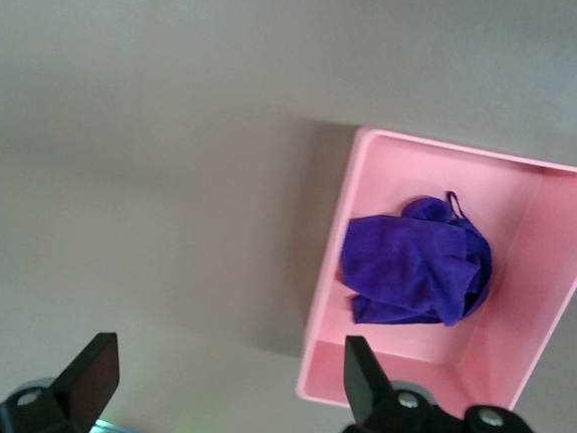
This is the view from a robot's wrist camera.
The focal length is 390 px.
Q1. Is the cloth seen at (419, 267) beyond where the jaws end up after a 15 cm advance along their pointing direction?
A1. yes

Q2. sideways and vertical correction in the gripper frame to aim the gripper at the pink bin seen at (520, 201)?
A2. right 32.5 cm, up 2.8 cm

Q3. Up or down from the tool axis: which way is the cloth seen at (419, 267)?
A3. down

